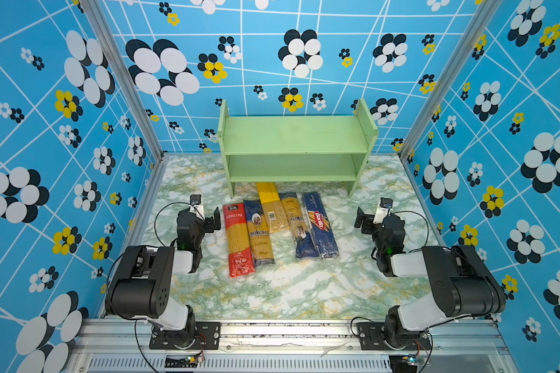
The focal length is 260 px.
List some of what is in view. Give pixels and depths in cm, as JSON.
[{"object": "green wooden shelf", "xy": [311, 149], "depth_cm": 85.9}]
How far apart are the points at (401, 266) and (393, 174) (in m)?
0.597
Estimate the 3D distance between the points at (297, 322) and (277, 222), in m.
0.332
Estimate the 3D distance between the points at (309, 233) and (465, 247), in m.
0.500
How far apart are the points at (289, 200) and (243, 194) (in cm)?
19.7
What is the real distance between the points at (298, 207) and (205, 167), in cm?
46.8
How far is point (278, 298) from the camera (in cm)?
82.2
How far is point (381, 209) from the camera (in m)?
0.810
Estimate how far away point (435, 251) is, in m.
0.505
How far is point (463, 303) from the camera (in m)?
0.441
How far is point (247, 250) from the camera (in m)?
0.894
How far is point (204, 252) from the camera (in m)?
0.922
